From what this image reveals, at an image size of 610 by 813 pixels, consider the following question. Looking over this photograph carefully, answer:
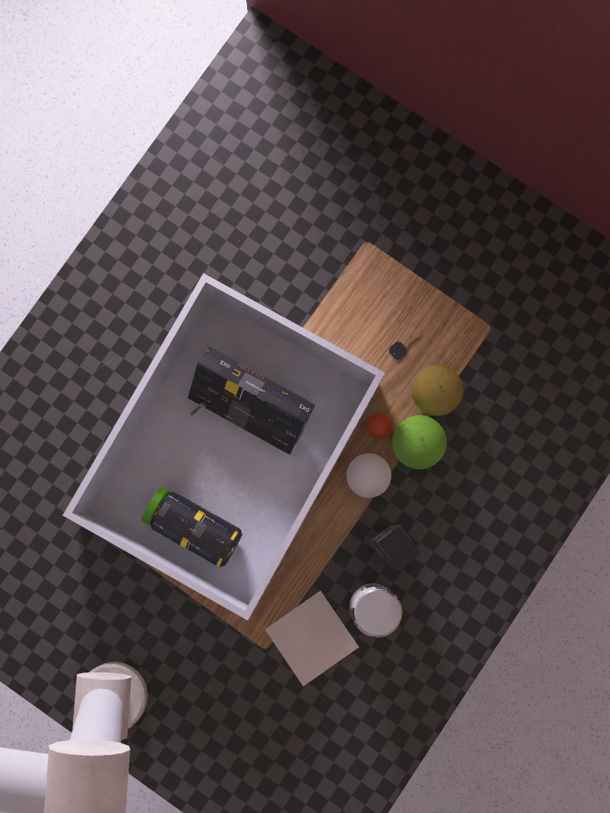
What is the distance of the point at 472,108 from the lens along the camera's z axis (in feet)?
5.226

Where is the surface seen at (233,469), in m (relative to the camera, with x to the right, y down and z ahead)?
(-0.110, 0.096, 1.661)

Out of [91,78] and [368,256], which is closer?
[368,256]

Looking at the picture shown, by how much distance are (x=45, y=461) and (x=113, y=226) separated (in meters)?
0.382

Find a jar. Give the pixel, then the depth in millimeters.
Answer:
[376, 610], 1519 millimeters

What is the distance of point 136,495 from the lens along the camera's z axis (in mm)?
1657

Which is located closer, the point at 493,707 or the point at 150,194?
the point at 150,194

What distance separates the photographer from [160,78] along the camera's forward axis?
8.500ft

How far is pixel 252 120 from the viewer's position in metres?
1.733

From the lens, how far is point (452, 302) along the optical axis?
1.695 m

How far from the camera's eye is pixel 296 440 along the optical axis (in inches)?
63.42

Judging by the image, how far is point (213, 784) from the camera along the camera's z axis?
1.610 m

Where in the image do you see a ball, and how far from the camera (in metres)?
(368, 475), 1.596 metres

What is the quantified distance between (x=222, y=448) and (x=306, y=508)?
0.648 feet

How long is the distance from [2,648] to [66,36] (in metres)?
1.584

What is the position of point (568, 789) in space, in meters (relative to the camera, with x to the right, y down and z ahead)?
(0.579, 0.842, 2.394)

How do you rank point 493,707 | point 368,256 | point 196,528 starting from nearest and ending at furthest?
point 196,528, point 368,256, point 493,707

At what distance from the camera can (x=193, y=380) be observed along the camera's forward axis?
1.616 meters

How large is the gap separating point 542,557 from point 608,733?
3.140ft
